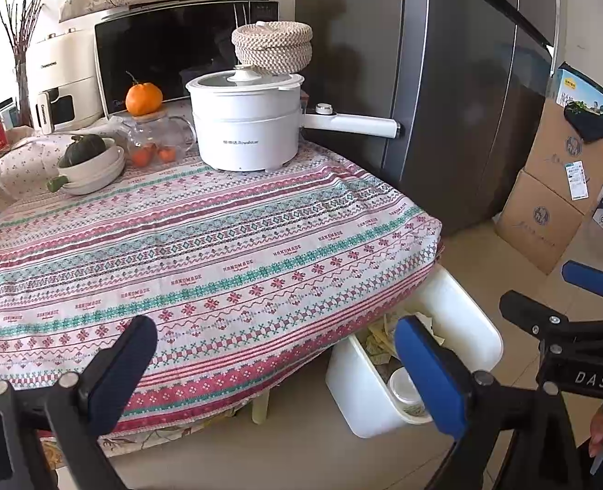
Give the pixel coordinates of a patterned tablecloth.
(195, 252)
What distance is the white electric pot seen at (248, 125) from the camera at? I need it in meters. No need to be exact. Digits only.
0.46
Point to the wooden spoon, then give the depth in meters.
wooden spoon not found
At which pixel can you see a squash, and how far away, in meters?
(82, 150), 0.44 m
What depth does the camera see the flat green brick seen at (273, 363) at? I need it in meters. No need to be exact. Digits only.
no flat green brick in this image
